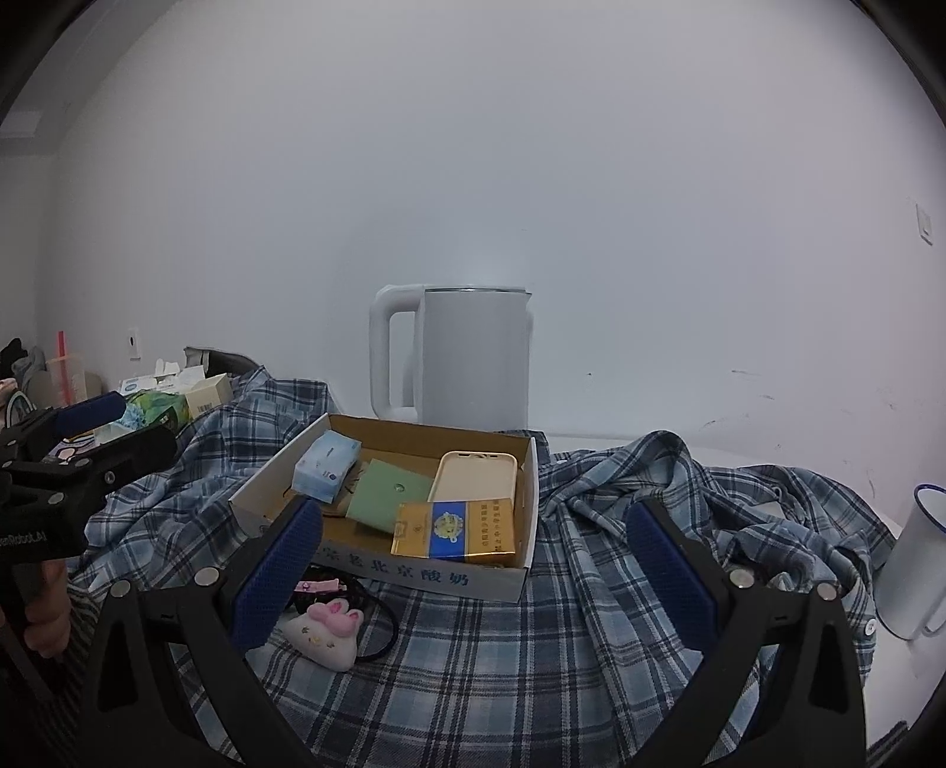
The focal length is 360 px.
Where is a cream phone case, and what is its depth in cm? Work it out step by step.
Position in the image: (476, 477)
Edge pixels: (435, 476), (516, 478)
Apparent size = √((516 − 435)² + (478 − 476)²) = 81 px
True size ≈ 7.4 cm
Distance = focal length × true size ÷ apparent size = 360 × 7.4 ÷ 81 = 32.9 cm
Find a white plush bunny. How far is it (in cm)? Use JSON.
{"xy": [323, 633], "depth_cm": 16.1}
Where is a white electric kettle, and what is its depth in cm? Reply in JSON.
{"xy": [456, 361], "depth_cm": 40.1}
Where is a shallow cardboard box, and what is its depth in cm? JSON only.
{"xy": [414, 570], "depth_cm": 21.9}
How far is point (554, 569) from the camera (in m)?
0.253
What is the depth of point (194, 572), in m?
0.191
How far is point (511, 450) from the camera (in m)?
0.374
